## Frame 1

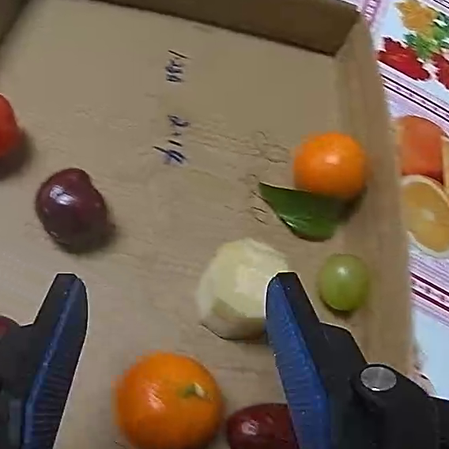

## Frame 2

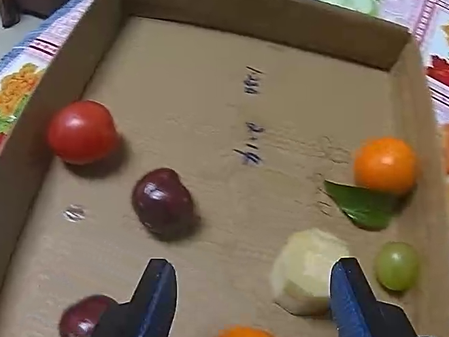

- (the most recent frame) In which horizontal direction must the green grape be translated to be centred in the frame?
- Left
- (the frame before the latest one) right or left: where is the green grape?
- Right
